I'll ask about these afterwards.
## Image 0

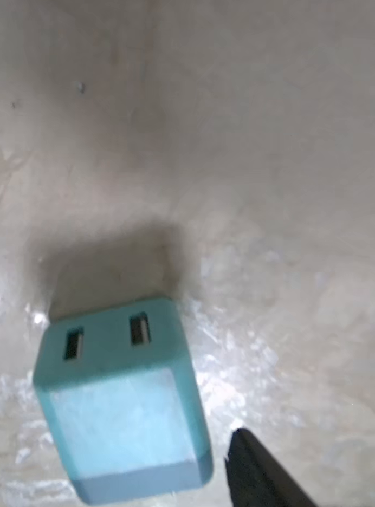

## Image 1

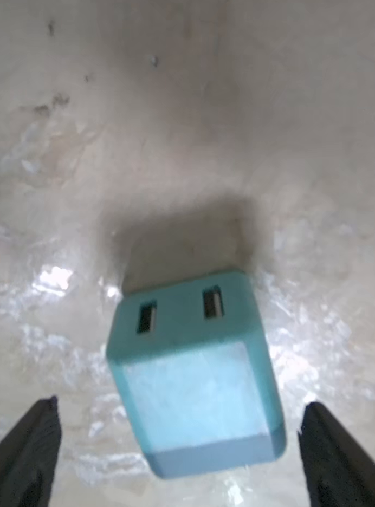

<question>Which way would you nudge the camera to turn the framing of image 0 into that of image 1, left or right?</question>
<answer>left</answer>
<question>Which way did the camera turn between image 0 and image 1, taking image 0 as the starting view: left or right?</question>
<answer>left</answer>
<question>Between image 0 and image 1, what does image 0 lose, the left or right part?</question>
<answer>left</answer>
